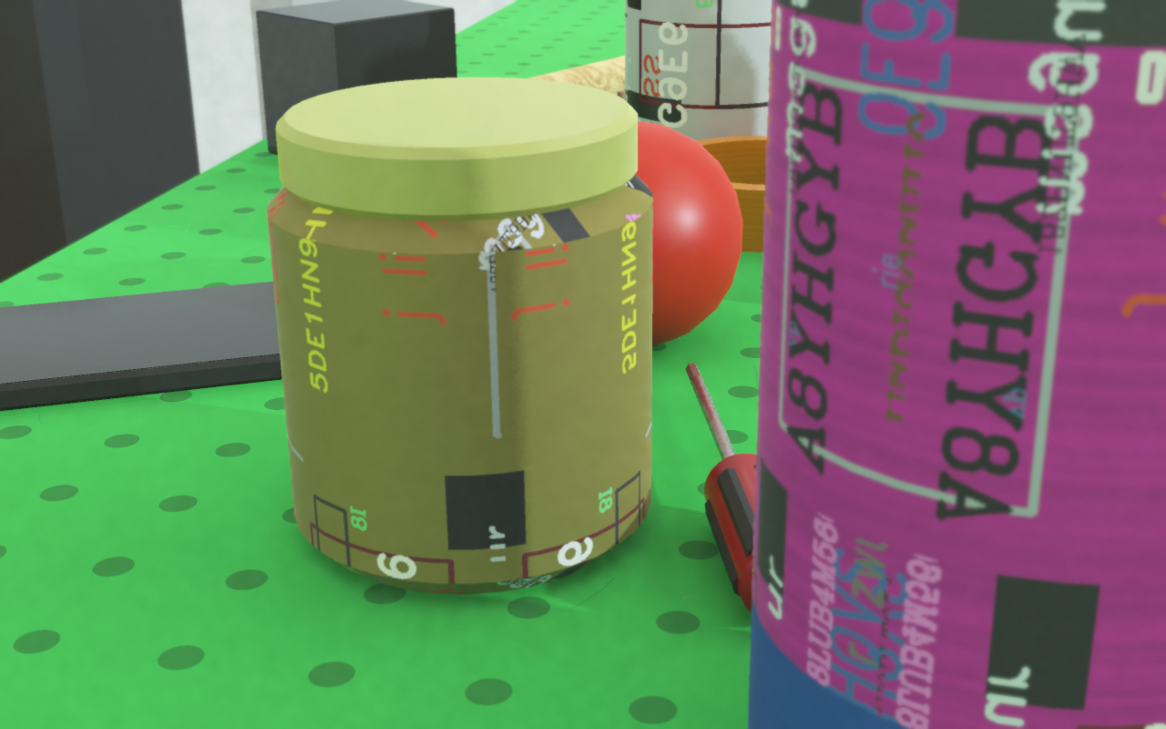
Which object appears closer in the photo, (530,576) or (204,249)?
(530,576)

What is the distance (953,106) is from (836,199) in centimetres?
2.2

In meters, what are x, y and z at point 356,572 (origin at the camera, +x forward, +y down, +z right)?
(0.335, 0.047, -0.051)

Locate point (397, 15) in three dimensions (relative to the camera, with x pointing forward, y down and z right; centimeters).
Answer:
(67.9, -15.9, -8.4)

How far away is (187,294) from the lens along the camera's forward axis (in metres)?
0.497

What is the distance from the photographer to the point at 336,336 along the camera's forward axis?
0.306m

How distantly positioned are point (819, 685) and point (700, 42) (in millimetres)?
442

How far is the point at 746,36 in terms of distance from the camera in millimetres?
623

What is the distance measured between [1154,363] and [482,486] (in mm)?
160

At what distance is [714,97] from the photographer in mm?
632

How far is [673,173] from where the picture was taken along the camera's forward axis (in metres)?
0.433

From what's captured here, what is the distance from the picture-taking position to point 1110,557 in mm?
192

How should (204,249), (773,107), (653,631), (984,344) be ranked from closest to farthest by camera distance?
(984,344) → (773,107) → (653,631) → (204,249)

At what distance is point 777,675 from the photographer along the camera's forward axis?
9.18 inches

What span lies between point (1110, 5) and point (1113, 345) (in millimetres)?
41

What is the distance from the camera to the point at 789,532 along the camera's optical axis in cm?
22.2

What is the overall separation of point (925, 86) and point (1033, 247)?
24 mm

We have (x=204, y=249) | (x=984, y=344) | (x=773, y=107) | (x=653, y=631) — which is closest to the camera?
(x=984, y=344)

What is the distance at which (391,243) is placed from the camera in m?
0.294

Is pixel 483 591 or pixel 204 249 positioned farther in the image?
pixel 204 249

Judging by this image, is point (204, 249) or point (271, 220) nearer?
point (271, 220)

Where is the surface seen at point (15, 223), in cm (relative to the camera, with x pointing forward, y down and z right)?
(201.9, -19.1, -77.0)

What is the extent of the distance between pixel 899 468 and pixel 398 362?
0.131m
